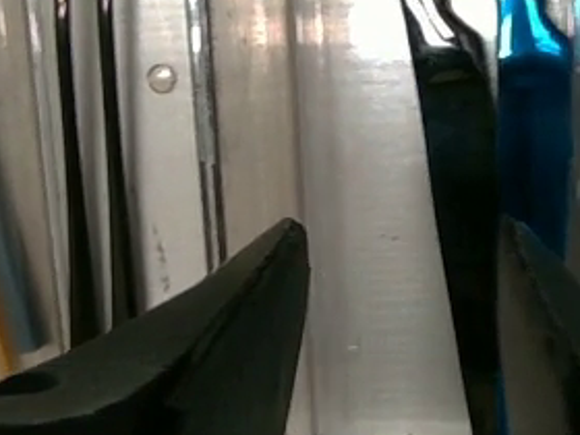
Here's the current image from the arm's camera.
**Give the depth of point (433, 291) relative to the camera. Measure in centimeters. Number only.**
22.7

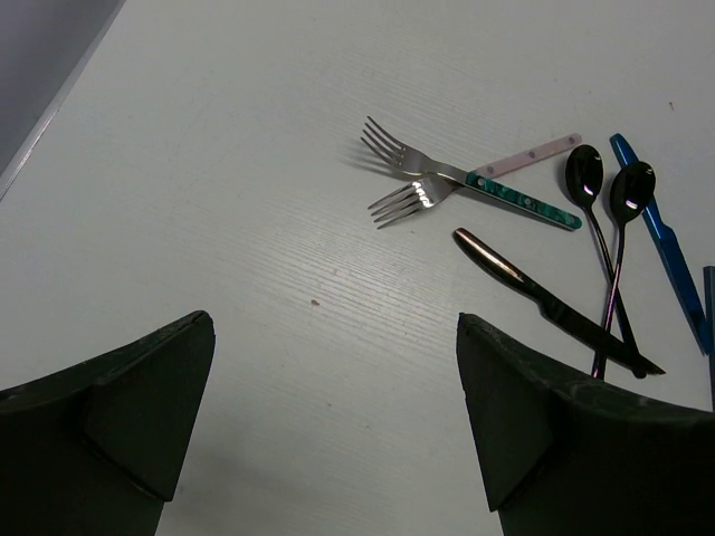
**Give the depth of point (135, 433) relative to the camera. Measure in centimeters. Number only.**
9.7

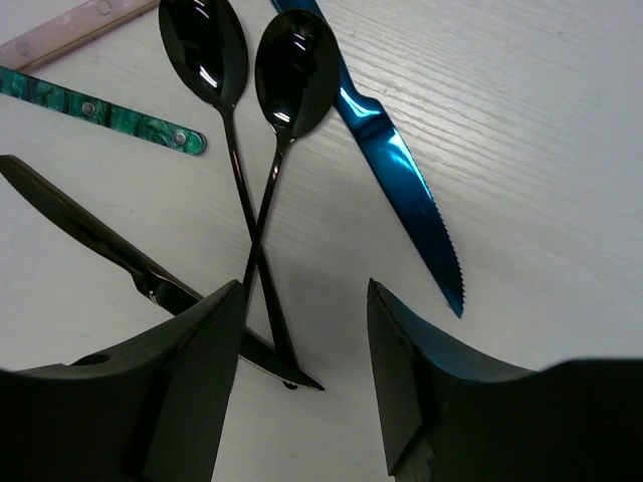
**Give the depth of point (59, 279) relative to the camera. Measure in centimeters. Number only.**
22.8

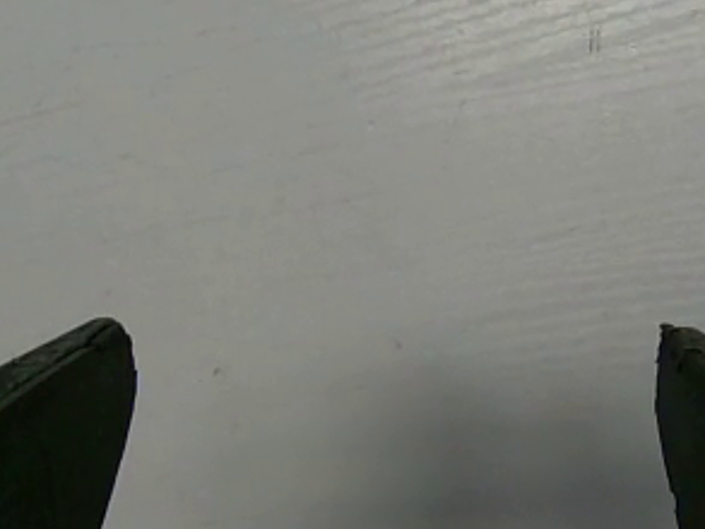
**Give the depth of point (229, 325) relative to the camera. Measure in centimeters. Number only.**
28.2

